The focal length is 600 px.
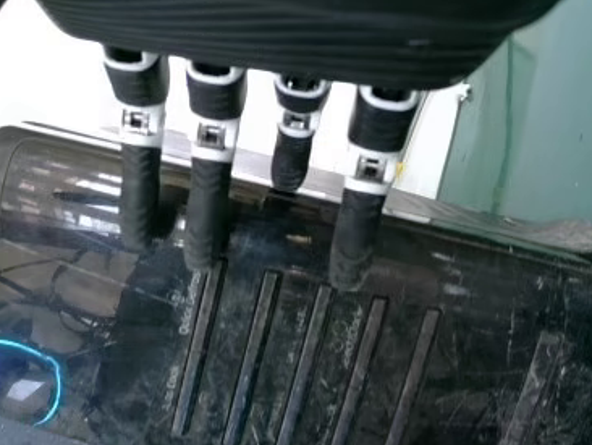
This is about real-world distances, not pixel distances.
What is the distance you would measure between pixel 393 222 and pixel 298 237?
3.0 centimetres

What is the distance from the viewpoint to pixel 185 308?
182mm

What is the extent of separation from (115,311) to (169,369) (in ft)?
0.08

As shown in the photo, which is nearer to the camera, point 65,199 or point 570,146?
point 65,199

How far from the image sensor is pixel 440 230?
18.6cm

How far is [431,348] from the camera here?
0.18m

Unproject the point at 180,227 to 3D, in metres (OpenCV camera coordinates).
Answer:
(-0.035, 0.001, 0.179)

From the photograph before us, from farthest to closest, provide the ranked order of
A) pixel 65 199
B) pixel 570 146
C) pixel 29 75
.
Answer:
pixel 29 75, pixel 570 146, pixel 65 199

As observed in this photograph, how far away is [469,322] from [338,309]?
0.04 m

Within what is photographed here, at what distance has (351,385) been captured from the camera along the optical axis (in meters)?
0.18

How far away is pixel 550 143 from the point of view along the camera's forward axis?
343 millimetres

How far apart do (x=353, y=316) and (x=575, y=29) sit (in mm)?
259

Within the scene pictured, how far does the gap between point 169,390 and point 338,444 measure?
56 mm

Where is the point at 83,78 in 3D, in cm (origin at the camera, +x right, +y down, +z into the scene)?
(-21.2, -14.4, 57.2)

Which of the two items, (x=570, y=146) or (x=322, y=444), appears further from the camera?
(x=570, y=146)

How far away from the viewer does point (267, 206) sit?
0.18m

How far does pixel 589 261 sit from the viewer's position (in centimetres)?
19.4

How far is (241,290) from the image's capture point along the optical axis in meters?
0.18

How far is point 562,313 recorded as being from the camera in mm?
184

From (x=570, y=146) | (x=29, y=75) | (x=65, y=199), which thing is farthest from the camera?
(x=29, y=75)

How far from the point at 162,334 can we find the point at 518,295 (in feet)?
0.37

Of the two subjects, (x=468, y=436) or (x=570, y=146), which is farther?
(x=570, y=146)

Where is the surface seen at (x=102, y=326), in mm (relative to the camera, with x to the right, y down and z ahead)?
(-60, 33, 182)
